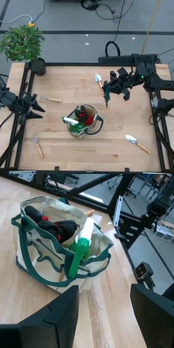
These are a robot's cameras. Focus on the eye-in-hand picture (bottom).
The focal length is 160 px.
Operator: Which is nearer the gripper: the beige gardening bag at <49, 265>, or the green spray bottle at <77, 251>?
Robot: the green spray bottle
